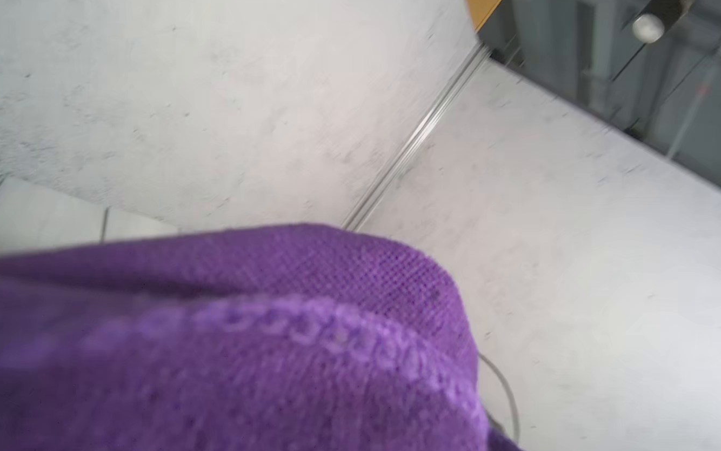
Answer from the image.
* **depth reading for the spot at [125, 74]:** 21 inches.
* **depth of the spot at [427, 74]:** 33 inches.
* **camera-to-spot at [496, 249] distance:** 31 inches.
